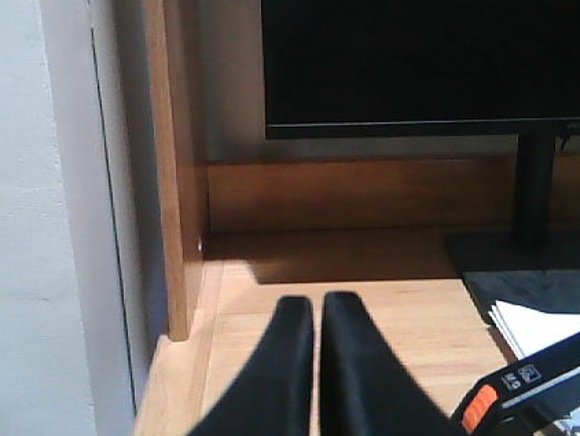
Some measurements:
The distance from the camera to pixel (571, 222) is 75.8cm.
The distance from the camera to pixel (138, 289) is 66.4cm.
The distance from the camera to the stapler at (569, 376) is 40.7cm.
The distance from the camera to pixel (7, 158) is 50.6cm.
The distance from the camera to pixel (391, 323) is 57.9cm.
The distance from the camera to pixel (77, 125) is 53.9cm.
